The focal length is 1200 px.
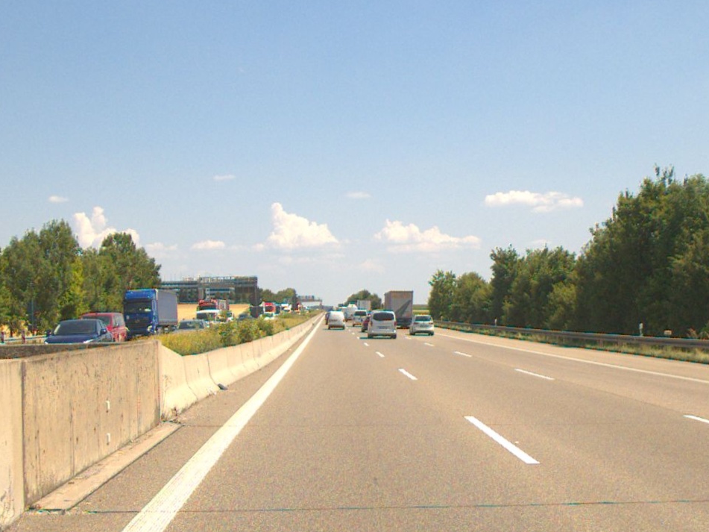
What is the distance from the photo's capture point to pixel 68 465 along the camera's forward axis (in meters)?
10.7

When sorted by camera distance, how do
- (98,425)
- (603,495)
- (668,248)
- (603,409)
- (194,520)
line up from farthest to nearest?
(668,248)
(603,409)
(98,425)
(603,495)
(194,520)

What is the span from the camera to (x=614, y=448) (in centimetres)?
1450

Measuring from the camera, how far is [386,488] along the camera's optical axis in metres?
11.0

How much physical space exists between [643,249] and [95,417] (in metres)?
57.2

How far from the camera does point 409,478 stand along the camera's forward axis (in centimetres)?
1171

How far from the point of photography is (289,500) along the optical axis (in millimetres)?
10357

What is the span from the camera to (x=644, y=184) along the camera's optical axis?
6674 cm

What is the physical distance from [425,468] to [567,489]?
203cm

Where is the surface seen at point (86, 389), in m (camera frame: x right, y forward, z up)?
(-2.60, 11.64, -1.14)

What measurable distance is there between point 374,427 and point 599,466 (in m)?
5.08

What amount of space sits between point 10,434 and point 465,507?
3712mm

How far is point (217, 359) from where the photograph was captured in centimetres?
2646

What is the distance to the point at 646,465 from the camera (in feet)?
41.8

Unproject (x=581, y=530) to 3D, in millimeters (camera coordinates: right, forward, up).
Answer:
(1694, 8887, -1873)

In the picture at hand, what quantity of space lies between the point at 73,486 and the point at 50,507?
1140mm

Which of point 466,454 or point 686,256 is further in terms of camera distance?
point 686,256

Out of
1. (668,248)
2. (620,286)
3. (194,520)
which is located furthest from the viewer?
(620,286)

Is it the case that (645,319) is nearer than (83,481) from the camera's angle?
No

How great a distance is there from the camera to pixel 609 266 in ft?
235

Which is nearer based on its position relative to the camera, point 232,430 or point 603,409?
point 232,430

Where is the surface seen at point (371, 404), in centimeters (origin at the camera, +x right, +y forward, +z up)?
(31, 2173, -238)

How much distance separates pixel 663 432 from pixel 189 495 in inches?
333
